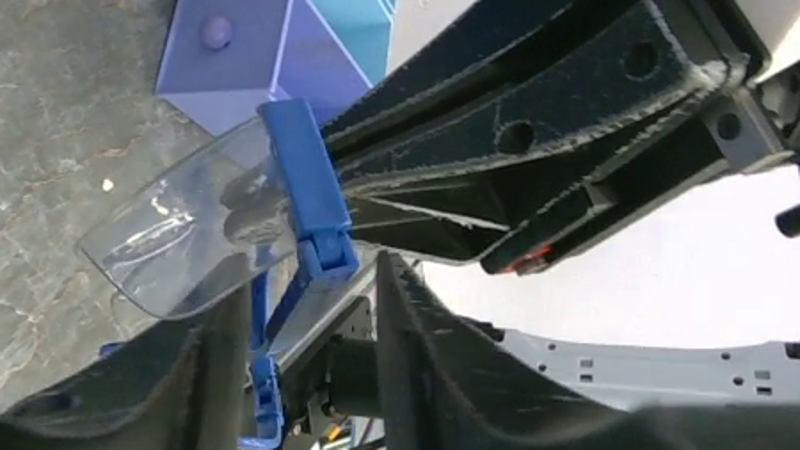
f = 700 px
Q: From the fingertips, how far forward (along the gripper axis) is the purple box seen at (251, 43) (millimetres)? No need to be exact. Return JSON.
A: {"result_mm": 218}
Q: how much left or right till im lined up with the purple box
(Unit: millimetres) No need to be exact. Return JSON. Positive means right.
A: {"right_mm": -34}
